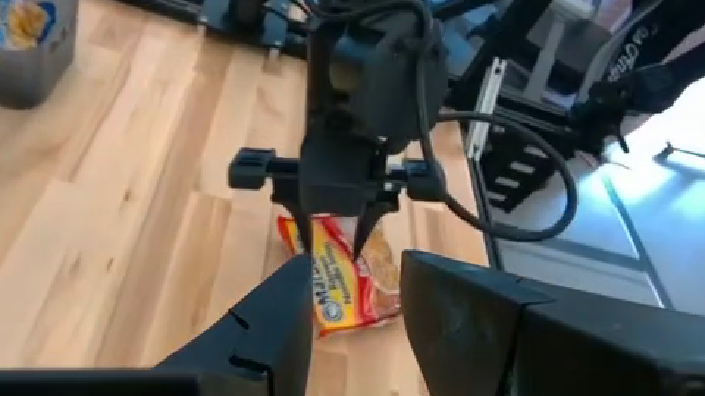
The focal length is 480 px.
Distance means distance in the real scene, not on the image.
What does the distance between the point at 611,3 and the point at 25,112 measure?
2.193 m

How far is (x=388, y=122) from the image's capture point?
12.10 inches

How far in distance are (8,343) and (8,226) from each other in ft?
0.357

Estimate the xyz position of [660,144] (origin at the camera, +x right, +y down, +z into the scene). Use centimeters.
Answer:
(158.8, -28.0, 259.0)

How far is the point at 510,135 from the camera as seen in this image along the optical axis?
0.804 metres

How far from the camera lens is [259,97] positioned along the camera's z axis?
630mm

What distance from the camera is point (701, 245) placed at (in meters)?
2.168

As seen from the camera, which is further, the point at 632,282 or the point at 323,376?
the point at 632,282

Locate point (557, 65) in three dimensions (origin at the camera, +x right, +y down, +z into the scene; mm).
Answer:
(685, -449, 1654)

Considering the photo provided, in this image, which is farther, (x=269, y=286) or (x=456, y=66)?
(x=456, y=66)

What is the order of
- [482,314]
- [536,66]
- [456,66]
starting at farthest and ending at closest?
[536,66] > [456,66] > [482,314]

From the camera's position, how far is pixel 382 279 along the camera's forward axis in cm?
48.2

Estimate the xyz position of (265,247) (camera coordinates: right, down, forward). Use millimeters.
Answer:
(-91, 50, 485)

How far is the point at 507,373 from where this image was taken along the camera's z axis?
0.063m

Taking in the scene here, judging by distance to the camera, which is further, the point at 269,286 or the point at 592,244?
the point at 592,244

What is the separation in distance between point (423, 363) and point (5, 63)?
1.698ft

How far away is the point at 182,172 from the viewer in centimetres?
50.3

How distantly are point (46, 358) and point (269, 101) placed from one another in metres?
0.403

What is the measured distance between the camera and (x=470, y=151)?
725 millimetres

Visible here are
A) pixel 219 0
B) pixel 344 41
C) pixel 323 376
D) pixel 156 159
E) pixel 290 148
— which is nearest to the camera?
pixel 344 41

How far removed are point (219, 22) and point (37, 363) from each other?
0.496 meters

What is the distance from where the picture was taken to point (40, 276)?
0.376 m

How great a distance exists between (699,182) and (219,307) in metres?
2.769
